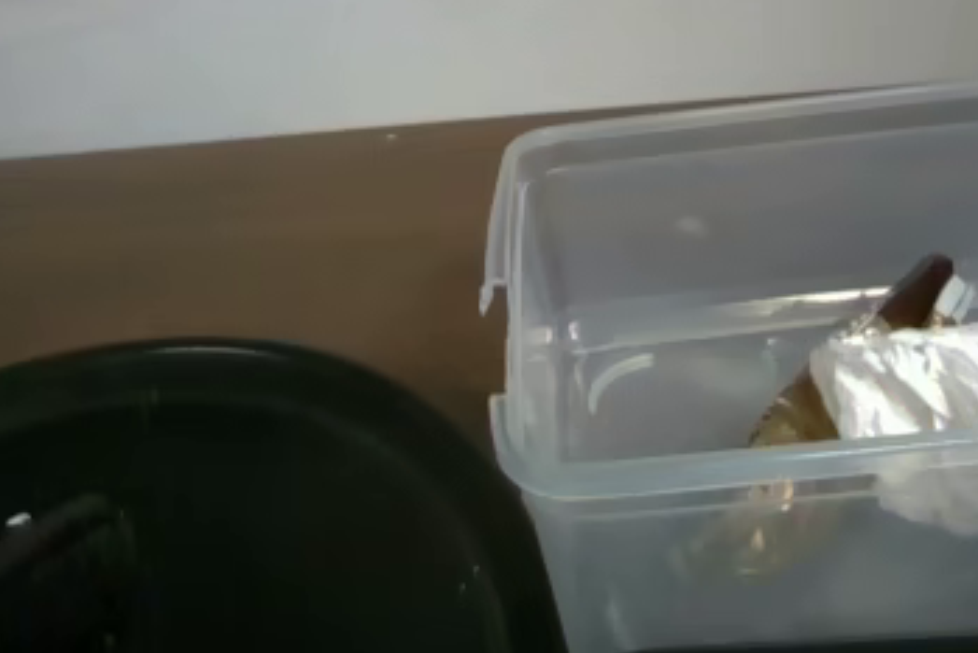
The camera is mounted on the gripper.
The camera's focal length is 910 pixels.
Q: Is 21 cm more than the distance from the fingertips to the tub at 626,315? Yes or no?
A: no
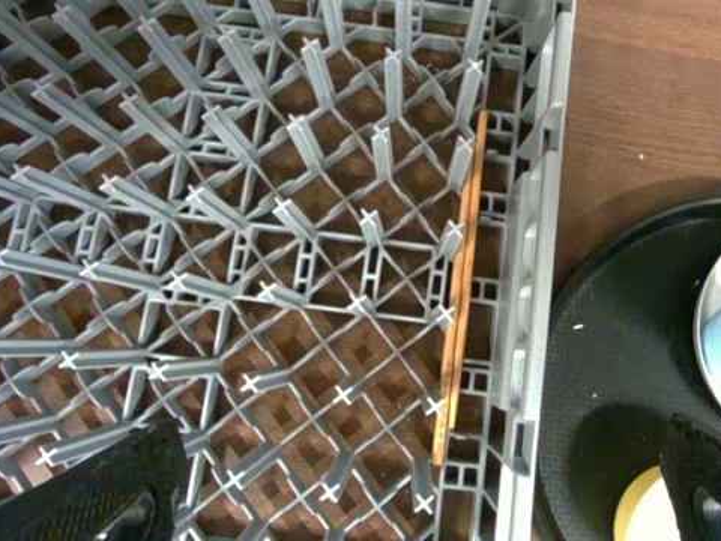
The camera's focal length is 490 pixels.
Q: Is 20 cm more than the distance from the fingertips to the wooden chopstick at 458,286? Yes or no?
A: no
